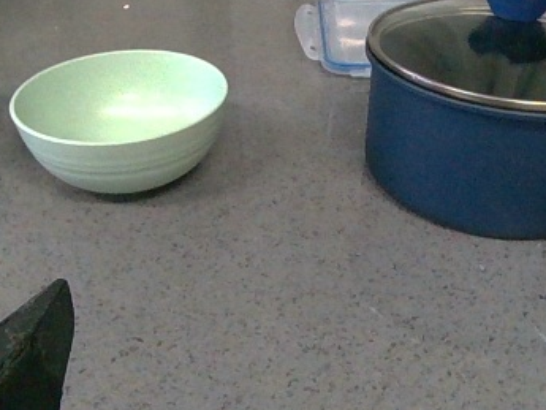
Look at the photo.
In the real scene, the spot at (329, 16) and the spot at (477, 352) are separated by 345 mm, point to point.
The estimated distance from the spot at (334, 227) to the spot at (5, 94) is 313 mm.
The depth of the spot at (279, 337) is 298 mm.
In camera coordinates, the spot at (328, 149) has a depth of 439 mm.
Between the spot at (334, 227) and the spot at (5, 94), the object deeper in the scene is the spot at (5, 94).
